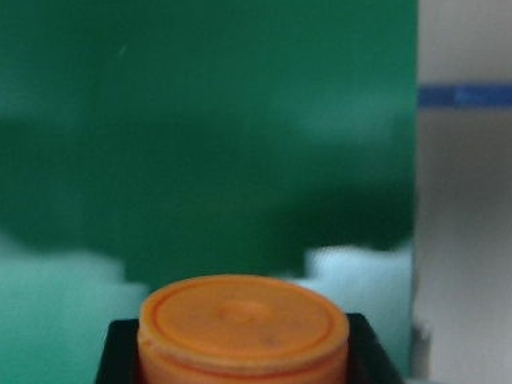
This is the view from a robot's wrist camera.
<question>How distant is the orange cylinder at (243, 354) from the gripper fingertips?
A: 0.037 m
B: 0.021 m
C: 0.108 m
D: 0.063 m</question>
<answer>A: 0.037 m</answer>
